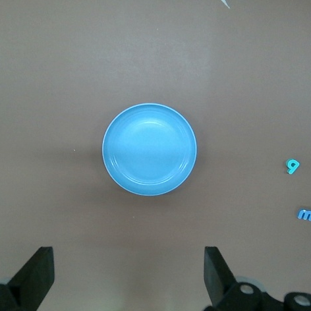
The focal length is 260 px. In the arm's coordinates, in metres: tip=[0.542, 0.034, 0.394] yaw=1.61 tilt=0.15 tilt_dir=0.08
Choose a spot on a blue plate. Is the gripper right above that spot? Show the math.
Blue plate: pixel (149, 149)
Where the gripper would land: (139, 140)
Offset right in the picture ≈ 0.022 m
Offset up in the picture ≈ -0.021 m
Picture right, in the arm's axes = (cos(yaw), sin(yaw)) = (cos(1.61), sin(1.61)) = (-0.039, 0.999)
Picture up, in the arm's axes = (-sin(yaw), cos(yaw)) = (-0.999, -0.039)
Move = offset right · picture right + offset up · picture up = 0.022 · (-0.039, 0.999) + (-0.021) · (-0.999, -0.039) = (0.020, 0.023) m
New position = tip + move = (0.542, 0.034) + (0.020, 0.023) = (0.562, 0.057) m
Length of the move = √(0.020² + 0.023²) = 0.030 m
Lined up (within 0.02 m)? 0.030 ≥ 0.02, so no
